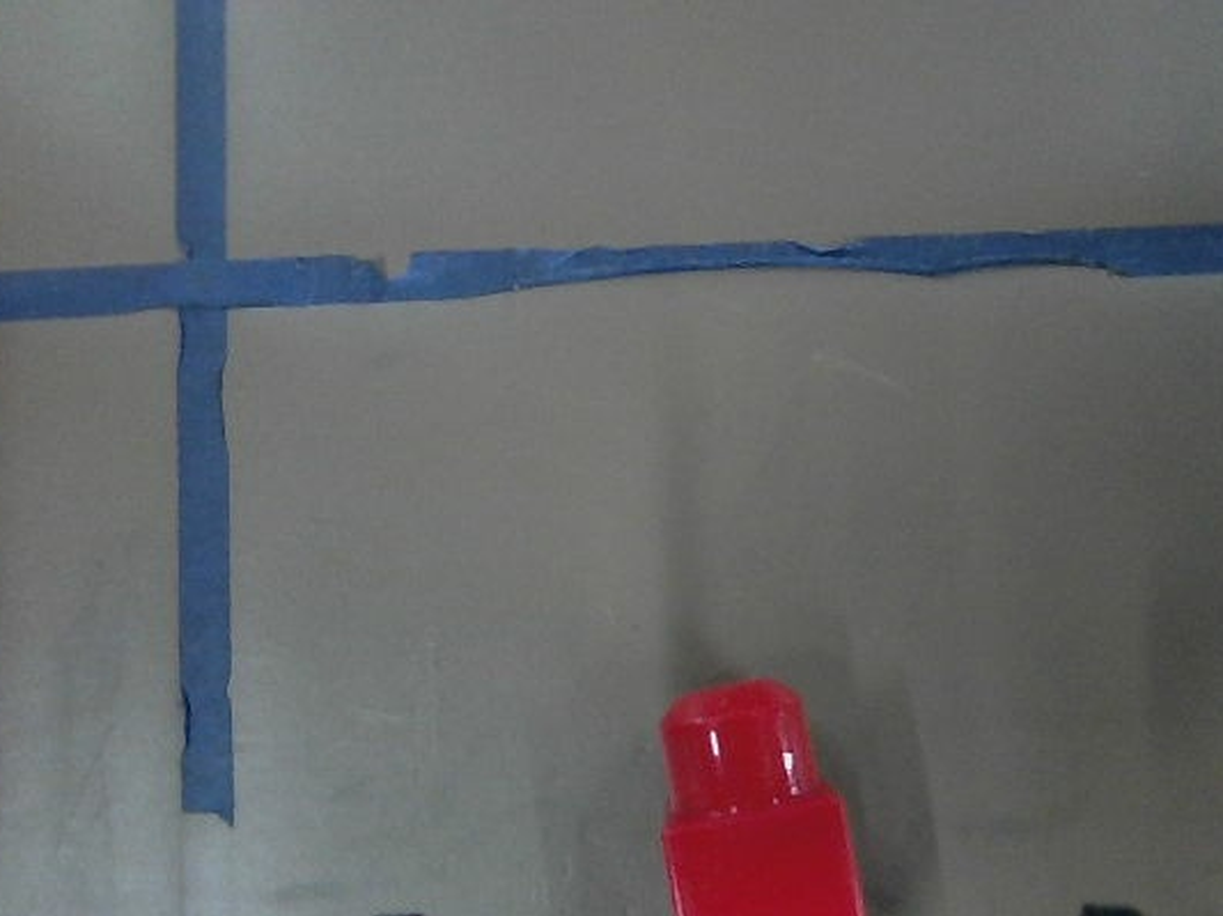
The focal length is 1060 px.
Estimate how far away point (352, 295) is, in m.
0.211
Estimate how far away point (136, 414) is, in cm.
21.0
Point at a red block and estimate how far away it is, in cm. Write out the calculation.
Location: (758, 839)
Opposite edges: (671, 877), (850, 846)
Span in pixels = √((850 - 671)² + (877 - 846)²) = 182 px
True span ≈ 3.0 cm
Depth = focal length × true span / span in pixels = 1060 × 3.0 / 182 = 17.5 cm
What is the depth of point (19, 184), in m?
0.212
